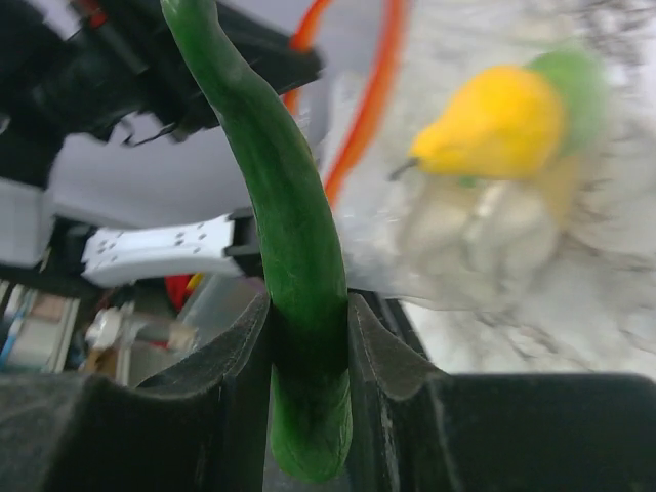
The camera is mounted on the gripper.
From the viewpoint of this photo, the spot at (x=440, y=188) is 25.4 cm away.
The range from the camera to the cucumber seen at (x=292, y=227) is 12.1 cm.
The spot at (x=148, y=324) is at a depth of 82.3 cm.
